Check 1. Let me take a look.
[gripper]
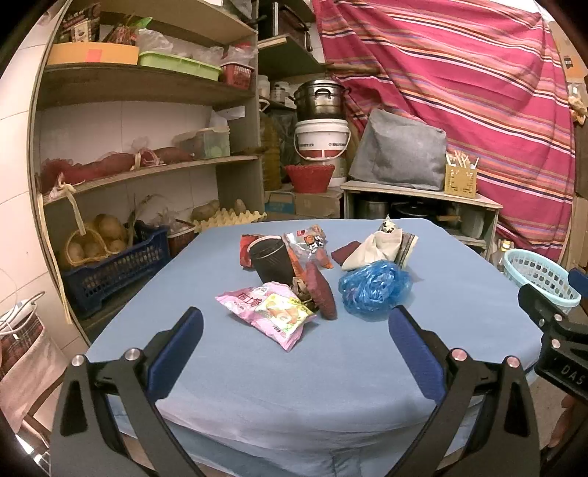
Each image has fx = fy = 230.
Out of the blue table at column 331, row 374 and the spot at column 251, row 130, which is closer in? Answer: blue table at column 331, row 374
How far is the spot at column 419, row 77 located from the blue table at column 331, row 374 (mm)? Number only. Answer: 1441
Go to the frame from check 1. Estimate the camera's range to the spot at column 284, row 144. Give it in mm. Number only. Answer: 1269
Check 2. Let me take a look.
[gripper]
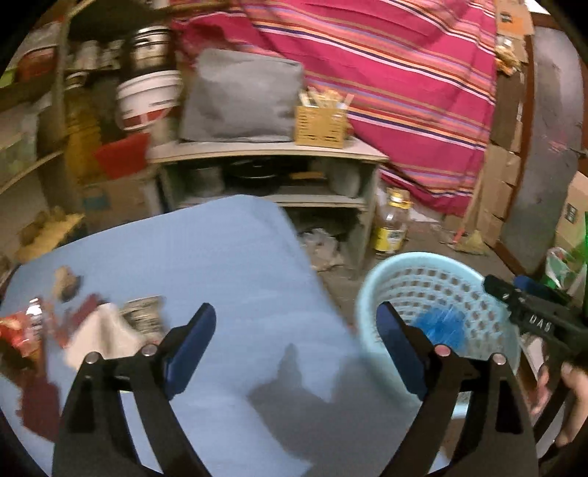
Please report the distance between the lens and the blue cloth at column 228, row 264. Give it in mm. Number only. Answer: 316
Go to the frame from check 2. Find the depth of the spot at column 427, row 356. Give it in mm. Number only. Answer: 65
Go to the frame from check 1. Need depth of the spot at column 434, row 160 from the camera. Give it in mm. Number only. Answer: 840
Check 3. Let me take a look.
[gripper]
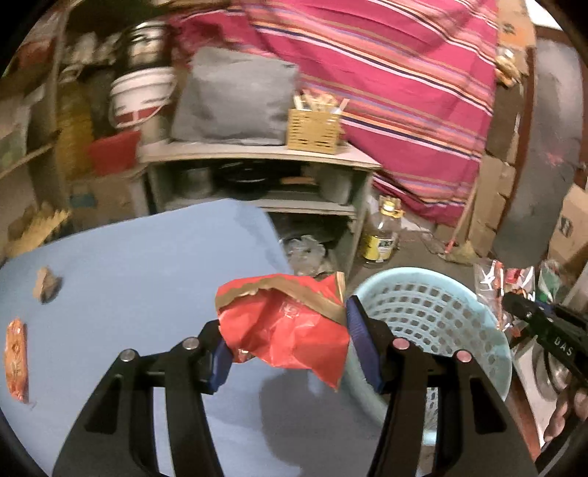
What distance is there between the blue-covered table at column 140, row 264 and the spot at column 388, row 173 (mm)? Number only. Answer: 1143
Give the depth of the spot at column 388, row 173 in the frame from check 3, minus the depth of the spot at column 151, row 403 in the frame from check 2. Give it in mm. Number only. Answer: 1036
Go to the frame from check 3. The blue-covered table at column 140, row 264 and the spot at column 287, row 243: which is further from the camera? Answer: spot at column 287, row 243
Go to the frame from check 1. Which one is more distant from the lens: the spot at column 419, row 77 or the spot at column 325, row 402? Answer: spot at column 419, row 77
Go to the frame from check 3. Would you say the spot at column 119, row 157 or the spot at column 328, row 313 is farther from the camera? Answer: spot at column 119, row 157
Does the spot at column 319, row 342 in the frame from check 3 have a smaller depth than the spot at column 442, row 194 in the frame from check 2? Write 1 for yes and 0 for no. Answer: 1
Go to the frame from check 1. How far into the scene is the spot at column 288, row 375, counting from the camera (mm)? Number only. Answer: 207
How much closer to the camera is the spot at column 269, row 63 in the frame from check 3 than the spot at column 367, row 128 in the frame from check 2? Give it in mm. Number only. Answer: 380
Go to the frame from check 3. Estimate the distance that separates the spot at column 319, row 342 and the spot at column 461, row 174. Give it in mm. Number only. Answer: 1519
